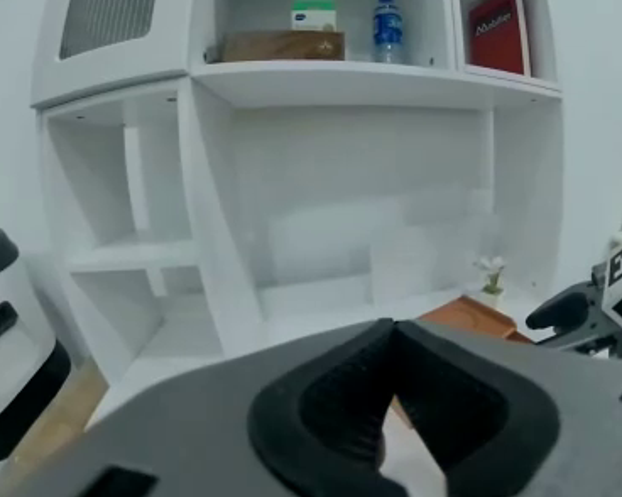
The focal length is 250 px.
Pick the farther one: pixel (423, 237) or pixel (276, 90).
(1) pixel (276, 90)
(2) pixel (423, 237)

(2) pixel (423, 237)

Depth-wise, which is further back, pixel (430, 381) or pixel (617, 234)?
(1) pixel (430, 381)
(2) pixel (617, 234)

(2) pixel (617, 234)

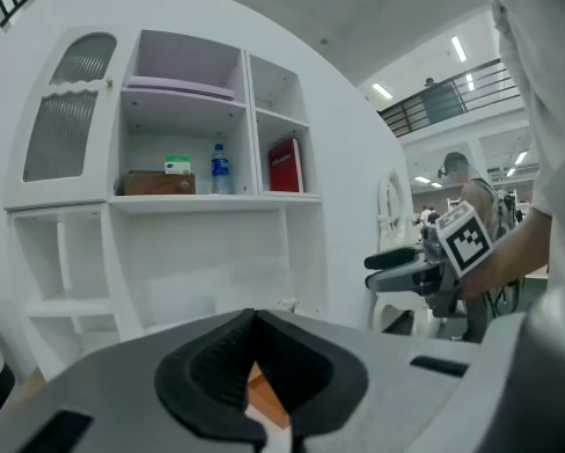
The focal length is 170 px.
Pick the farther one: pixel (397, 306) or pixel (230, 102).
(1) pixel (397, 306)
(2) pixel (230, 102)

(1) pixel (397, 306)

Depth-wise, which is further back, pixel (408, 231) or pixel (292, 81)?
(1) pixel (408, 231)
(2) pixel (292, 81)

(1) pixel (408, 231)

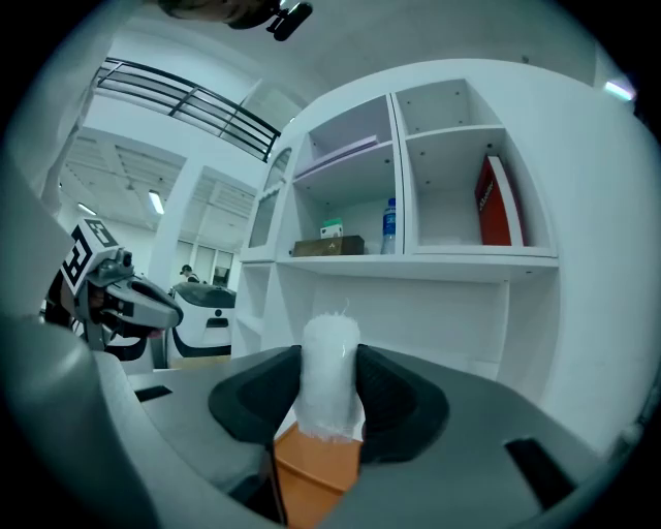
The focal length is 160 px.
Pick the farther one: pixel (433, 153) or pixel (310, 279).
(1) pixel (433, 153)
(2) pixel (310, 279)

(2) pixel (310, 279)

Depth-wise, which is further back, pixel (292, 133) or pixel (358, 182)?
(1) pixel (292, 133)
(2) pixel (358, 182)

(1) pixel (292, 133)

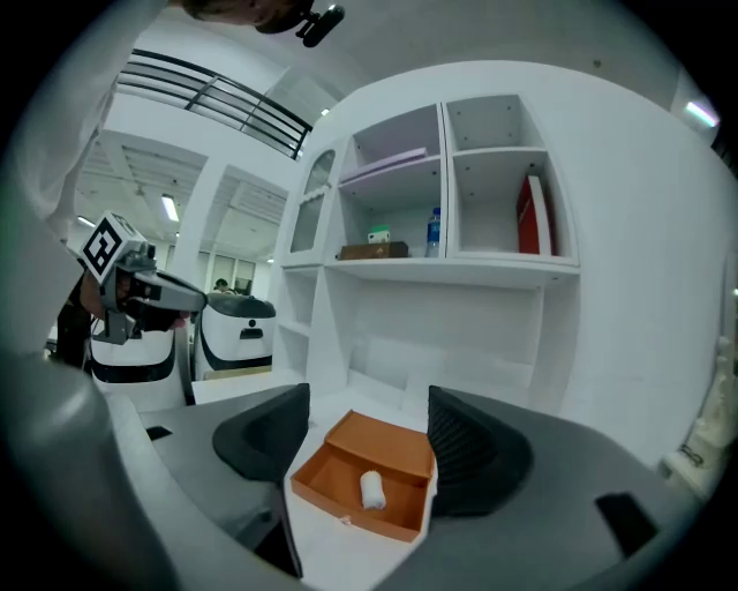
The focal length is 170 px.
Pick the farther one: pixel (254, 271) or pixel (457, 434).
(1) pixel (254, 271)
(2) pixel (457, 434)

(1) pixel (254, 271)

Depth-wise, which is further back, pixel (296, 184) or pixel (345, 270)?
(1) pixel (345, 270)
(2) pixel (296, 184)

(2) pixel (296, 184)

